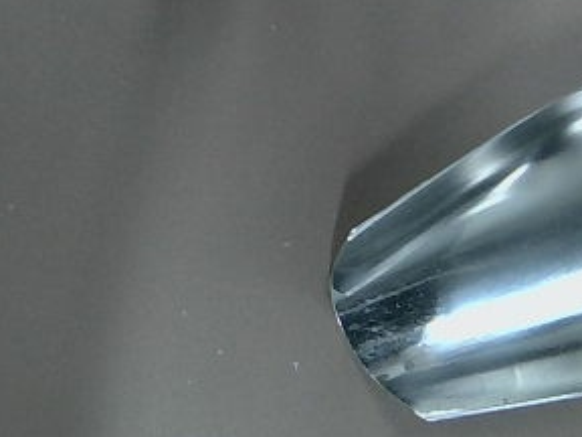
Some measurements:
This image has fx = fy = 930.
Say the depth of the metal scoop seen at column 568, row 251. 0.319m
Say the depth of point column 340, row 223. 0.336m
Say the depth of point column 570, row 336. 0.321m
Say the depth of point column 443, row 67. 0.337m
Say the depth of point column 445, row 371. 0.327m
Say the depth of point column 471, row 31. 0.337m
